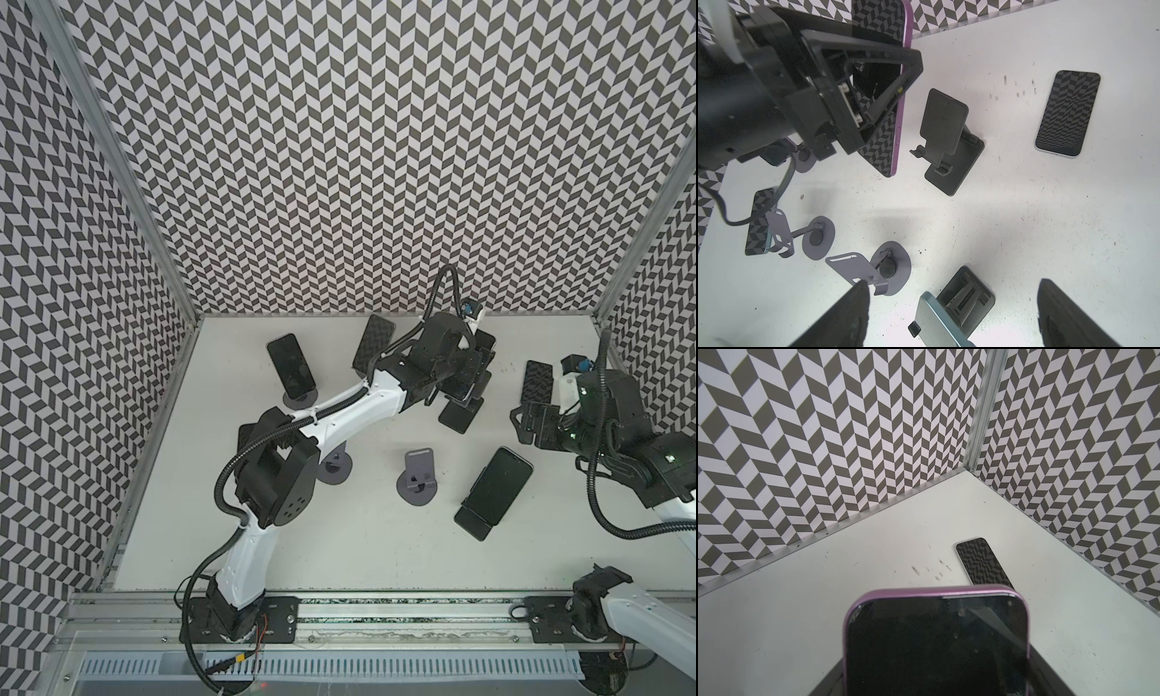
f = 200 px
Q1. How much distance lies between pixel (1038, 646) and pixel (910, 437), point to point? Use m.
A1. 0.431m

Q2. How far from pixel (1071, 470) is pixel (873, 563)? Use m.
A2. 0.451m

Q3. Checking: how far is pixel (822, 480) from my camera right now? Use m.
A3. 0.358m

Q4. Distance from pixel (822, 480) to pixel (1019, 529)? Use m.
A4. 0.427m

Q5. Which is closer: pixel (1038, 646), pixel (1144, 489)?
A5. Pixel (1038, 646)

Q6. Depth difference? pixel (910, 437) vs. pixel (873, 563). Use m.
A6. 0.064m

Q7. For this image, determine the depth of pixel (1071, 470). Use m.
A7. 0.431m

